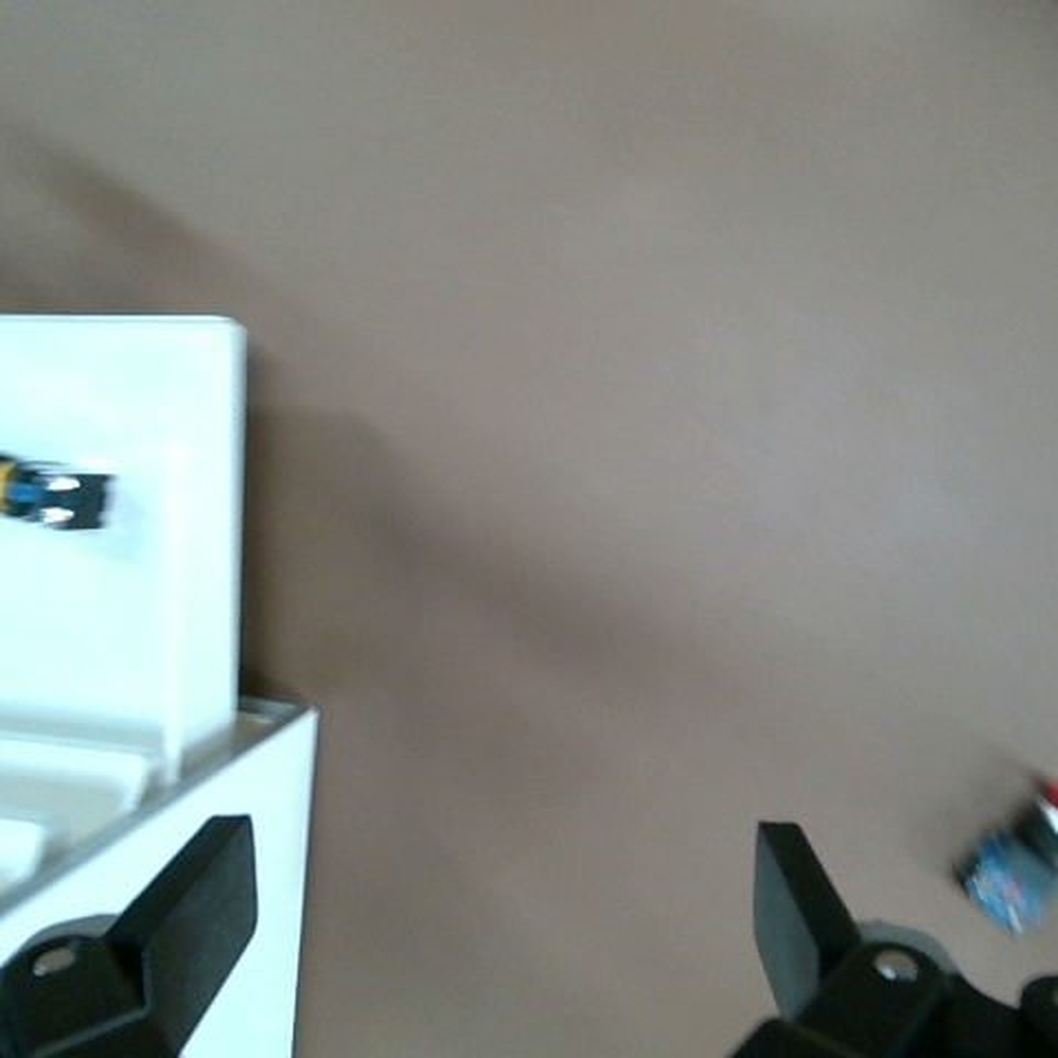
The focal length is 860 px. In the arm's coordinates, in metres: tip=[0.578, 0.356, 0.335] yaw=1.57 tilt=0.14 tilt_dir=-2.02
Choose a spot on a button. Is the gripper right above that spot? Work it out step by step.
Button: at (12, 486)
Where the gripper would land: (620, 602)
Offset right in the picture: about -0.297 m
Offset up in the picture: about 0.073 m
Picture right, in the arm's axes = (cos(yaw), sin(yaw)) = (cos(1.57), sin(1.57)) = (0.001, 1.000)
Picture up, in the arm's axes = (-sin(yaw), cos(yaw)) = (-1.000, 0.001)
Move = offset right * picture right + offset up * picture up = -0.297 * (0.001, 1.000) + 0.073 * (-1.000, 0.001) = (-0.073, -0.297) m
Goal = tip + move = (0.578, 0.356) + (-0.073, -0.297) = (0.505, 0.059) m
Length of the move = sqrt((-0.073)^2 + (-0.297)^2) = 0.306 m
Lined up (within 0.02 m)? 0.306 >= 0.02, so no
